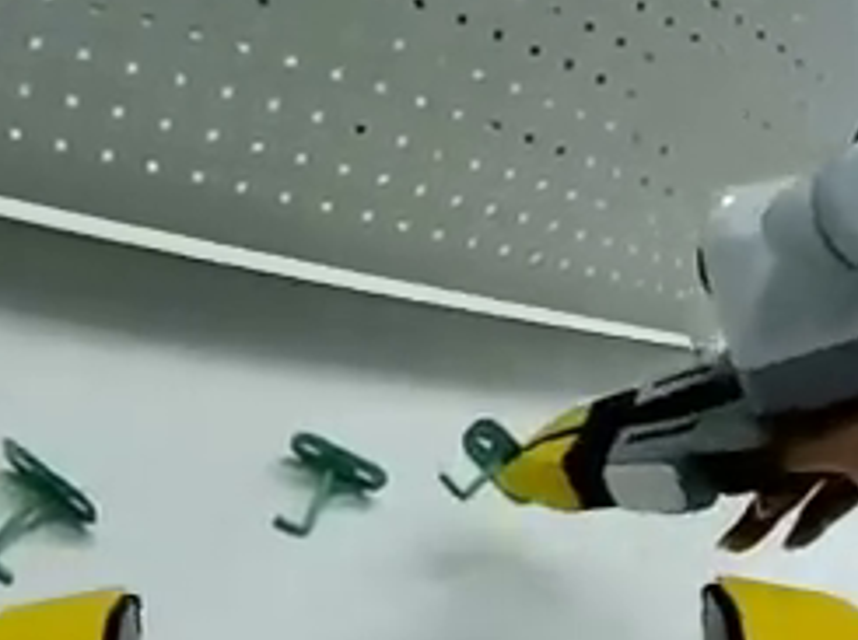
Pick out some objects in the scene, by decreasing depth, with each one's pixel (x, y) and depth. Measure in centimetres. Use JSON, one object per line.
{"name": "green hook", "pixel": [488, 445], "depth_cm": 32.1}
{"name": "green hook", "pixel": [341, 473], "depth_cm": 31.6}

